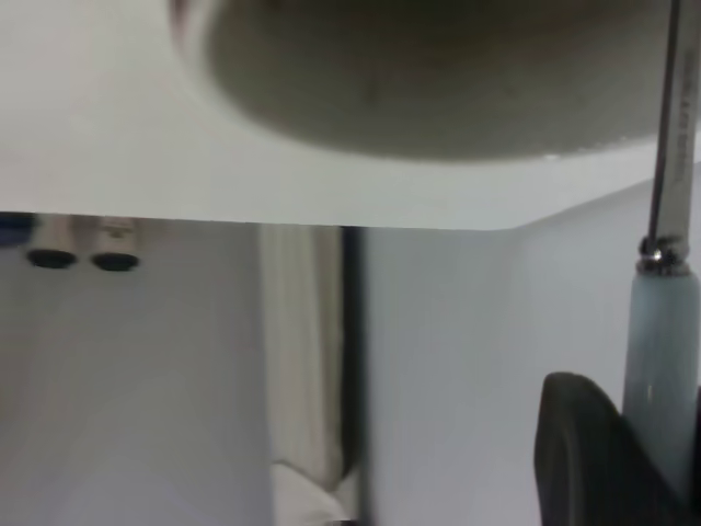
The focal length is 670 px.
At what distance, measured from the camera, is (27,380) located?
1.281 m

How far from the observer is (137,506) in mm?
1271

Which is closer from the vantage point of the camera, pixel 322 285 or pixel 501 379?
pixel 501 379

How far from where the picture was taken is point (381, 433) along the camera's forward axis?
3.501 feet

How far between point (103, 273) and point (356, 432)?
0.599m

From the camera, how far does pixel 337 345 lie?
3.900ft

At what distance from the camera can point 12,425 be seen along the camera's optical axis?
1260 millimetres

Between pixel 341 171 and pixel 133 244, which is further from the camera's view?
pixel 133 244

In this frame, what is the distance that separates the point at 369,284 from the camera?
113.8 cm

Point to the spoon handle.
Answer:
(661,362)

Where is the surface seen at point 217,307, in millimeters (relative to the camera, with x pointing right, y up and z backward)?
(-289, -75, -1380)

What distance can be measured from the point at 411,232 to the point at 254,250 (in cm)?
55.1

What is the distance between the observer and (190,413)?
4.346 ft

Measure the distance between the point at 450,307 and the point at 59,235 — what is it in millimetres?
811

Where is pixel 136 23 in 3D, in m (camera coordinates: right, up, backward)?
(-0.087, 0.097, -0.266)

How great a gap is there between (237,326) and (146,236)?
10.29 inches

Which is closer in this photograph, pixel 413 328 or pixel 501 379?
pixel 501 379

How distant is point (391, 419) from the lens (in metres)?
1.025
